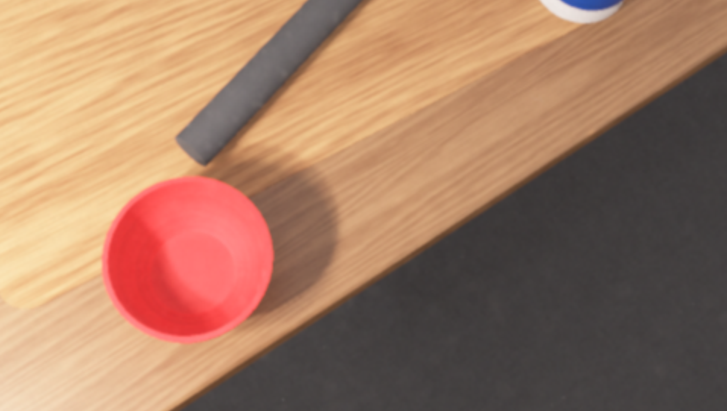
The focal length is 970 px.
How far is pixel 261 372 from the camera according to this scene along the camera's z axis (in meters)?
1.265

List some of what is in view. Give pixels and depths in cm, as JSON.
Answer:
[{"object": "bowl", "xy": [187, 260], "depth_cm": 54.3}]

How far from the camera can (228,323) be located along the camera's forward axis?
499mm

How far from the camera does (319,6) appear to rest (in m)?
0.573

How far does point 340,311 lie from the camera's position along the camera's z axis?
1297 mm

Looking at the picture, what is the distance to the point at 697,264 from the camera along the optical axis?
4.457ft

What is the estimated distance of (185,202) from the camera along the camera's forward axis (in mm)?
537

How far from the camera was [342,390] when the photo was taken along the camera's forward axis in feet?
4.158

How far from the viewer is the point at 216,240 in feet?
1.797
